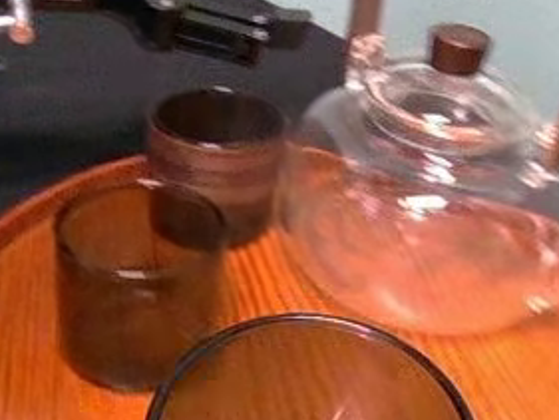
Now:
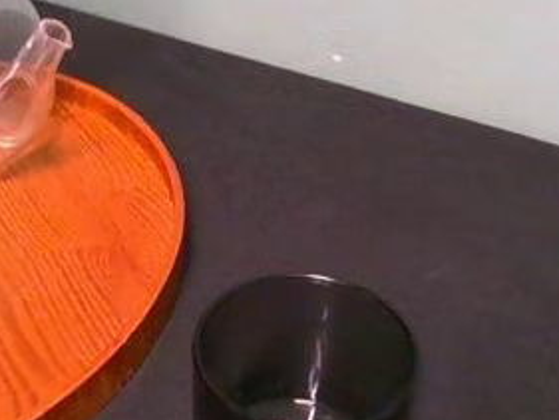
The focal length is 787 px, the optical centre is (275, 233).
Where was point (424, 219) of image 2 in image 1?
out of view
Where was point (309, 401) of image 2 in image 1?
out of view
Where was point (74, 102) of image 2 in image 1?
hidden
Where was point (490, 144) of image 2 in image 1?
out of view
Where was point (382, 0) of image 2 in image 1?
out of view
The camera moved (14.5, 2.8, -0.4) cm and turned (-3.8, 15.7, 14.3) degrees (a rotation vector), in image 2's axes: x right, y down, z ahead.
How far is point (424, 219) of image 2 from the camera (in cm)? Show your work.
Same point in image 1: out of view, so can't triangulate
Depth ≈ 38.9 cm
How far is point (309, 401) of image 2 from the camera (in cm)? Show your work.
Same point in image 1: out of view, so can't triangulate
Depth ≈ 27.8 cm
